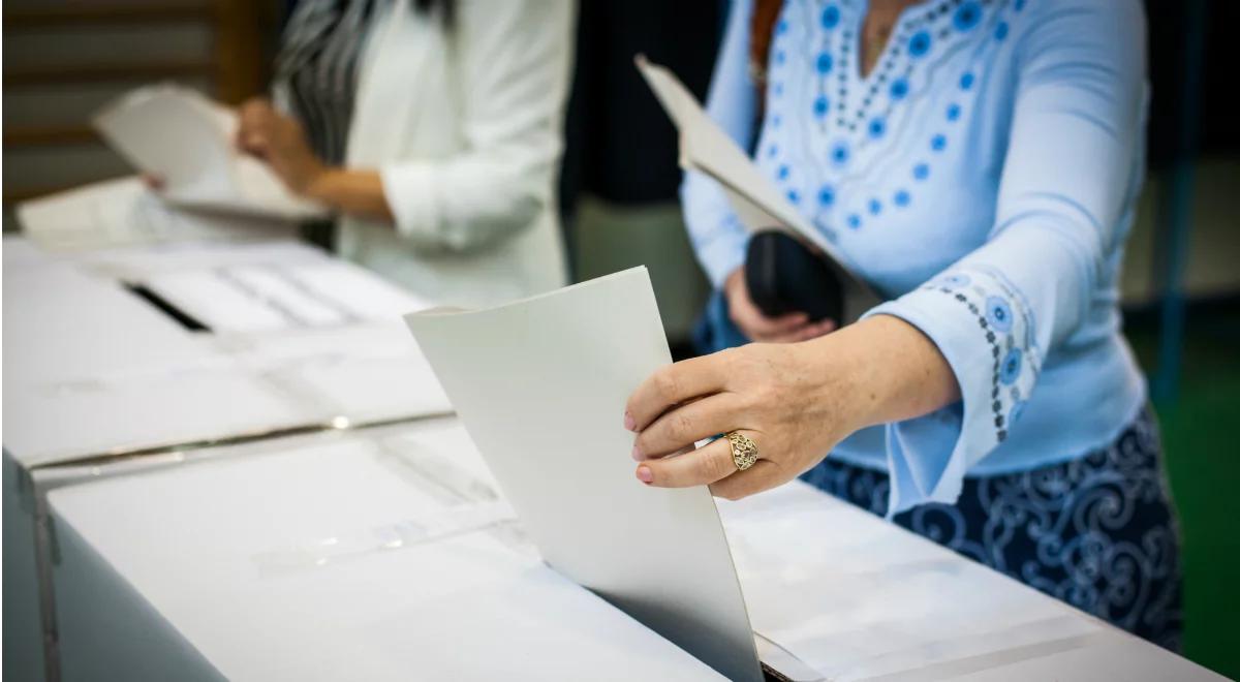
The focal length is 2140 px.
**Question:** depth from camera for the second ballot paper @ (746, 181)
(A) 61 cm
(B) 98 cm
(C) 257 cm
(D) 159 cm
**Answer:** (D) 159 cm

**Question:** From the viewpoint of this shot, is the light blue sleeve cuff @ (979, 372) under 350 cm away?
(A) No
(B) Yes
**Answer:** (B) Yes

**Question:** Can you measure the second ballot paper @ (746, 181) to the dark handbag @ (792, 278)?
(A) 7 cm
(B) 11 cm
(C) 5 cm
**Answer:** (B) 11 cm

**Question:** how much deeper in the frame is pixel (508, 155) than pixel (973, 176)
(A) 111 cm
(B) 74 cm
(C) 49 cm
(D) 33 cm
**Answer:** (B) 74 cm

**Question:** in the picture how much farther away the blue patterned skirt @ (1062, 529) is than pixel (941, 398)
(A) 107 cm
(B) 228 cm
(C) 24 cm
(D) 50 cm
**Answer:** (C) 24 cm

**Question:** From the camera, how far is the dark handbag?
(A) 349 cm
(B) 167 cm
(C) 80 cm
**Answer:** (B) 167 cm

